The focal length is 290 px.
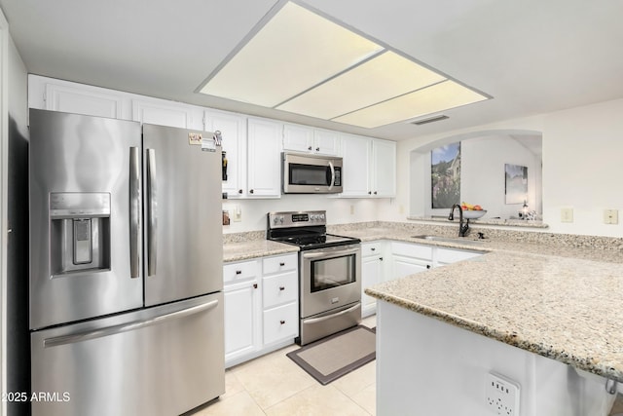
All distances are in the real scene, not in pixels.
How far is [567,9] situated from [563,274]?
1.17 metres

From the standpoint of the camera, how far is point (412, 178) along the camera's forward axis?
391 centimetres

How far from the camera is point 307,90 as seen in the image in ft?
7.02

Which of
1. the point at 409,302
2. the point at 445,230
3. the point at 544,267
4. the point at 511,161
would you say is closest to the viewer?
the point at 409,302

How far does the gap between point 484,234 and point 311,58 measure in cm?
270

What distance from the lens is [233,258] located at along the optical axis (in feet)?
7.22

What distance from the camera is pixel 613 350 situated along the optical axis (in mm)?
699

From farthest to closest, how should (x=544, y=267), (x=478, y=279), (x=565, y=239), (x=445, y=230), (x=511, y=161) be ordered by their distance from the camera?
(x=511, y=161) > (x=445, y=230) > (x=565, y=239) > (x=544, y=267) > (x=478, y=279)

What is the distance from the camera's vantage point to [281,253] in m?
2.51

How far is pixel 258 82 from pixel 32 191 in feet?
4.49

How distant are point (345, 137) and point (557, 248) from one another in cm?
228

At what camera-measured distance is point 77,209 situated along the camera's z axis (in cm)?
143

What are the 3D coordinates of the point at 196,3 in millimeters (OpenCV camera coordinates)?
(-472, -836, 1198)

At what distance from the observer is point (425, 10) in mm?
1239

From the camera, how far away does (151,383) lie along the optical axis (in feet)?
5.42

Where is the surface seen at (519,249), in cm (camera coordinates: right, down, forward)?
(175, 35, 246)

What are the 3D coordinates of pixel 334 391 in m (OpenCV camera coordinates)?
(0.16, 1.26, 2.02)

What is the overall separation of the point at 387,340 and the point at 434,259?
6.56 ft

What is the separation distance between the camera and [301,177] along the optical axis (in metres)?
3.01

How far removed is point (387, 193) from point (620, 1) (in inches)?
110

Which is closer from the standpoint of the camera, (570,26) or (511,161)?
(570,26)

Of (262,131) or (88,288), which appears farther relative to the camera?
(262,131)

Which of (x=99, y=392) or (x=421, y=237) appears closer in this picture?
(x=99, y=392)
